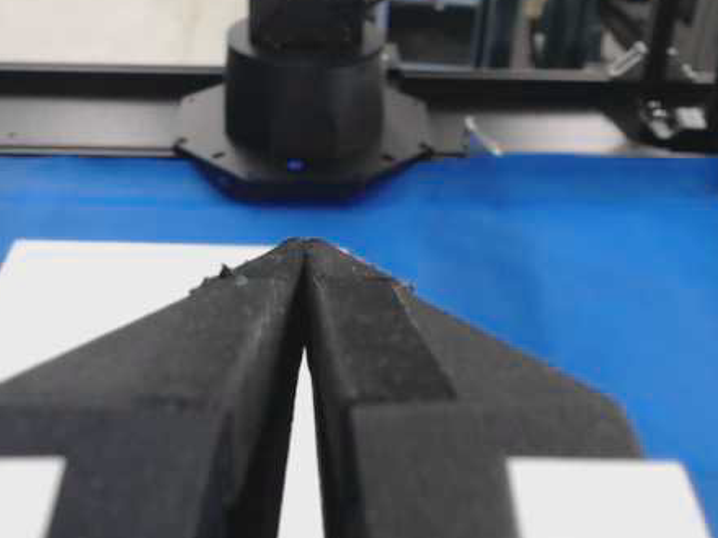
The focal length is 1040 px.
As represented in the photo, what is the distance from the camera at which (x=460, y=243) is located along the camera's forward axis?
70.3cm

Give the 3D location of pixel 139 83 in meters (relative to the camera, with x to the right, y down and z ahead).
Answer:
(-0.190, -0.161, 0.889)

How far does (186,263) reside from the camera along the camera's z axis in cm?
66.4

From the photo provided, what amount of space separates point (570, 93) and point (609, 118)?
1.79 inches

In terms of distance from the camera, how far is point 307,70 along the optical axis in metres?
0.710

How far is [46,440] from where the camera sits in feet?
0.209

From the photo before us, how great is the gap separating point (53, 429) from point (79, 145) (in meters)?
0.766

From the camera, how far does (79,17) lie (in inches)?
120.65

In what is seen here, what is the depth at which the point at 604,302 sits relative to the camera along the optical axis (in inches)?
5.11

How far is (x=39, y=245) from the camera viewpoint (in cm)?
67.0

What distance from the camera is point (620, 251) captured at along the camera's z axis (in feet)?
2.304

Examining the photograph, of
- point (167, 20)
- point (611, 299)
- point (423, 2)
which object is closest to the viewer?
point (611, 299)

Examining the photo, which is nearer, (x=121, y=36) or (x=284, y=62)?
(x=284, y=62)

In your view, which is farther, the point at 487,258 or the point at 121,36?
the point at 121,36

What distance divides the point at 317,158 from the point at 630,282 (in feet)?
0.772

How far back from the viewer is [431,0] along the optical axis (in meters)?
2.668

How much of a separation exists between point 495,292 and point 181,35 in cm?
249.9

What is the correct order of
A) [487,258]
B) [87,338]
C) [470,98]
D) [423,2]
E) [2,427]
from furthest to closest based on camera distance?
[423,2]
[470,98]
[487,258]
[87,338]
[2,427]

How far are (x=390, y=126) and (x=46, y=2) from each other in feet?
8.672

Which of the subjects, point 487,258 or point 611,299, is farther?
point 487,258

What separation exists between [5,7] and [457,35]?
141.1 cm

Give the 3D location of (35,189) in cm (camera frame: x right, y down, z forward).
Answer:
(-23.4, -5.7, 73.7)

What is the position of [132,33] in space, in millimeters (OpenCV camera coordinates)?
(-657, -687, 2971)
